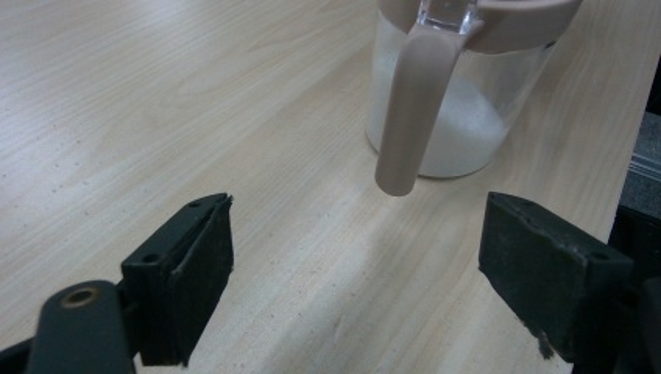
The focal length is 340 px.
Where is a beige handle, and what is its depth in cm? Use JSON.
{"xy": [432, 47], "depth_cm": 10.7}
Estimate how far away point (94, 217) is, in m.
0.172
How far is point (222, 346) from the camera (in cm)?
13.5
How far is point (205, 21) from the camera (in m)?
0.301
